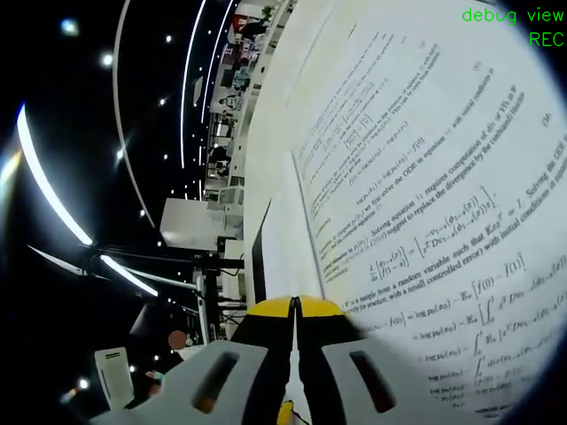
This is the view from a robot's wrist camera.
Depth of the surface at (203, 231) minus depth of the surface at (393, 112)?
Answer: 3940 mm behind.
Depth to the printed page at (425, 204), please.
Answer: 54 mm or so.
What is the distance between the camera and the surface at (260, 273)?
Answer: 322 mm or so.
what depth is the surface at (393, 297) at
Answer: 61 mm or so.
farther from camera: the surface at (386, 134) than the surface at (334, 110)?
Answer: no
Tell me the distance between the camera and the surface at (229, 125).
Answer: I'd estimate 5036 mm.
